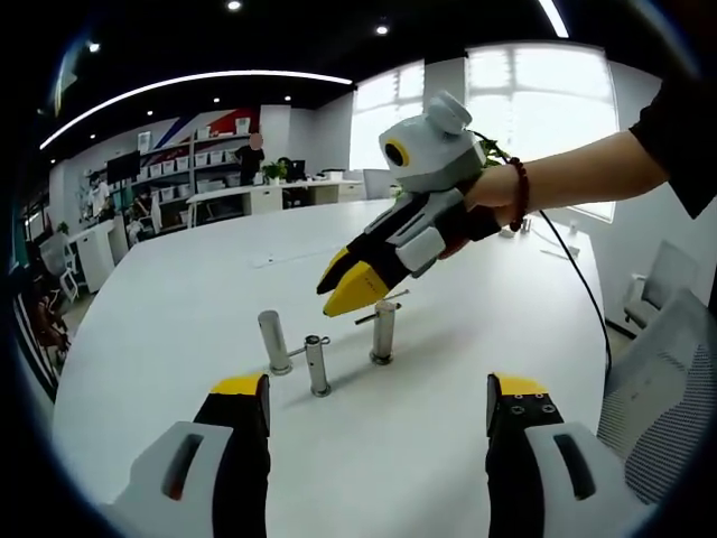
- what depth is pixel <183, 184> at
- 339.1 cm
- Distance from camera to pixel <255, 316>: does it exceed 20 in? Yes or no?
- no
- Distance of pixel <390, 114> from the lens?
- 328.2 cm
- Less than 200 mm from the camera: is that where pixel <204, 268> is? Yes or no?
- no
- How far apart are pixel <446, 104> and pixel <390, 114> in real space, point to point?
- 400.5 cm
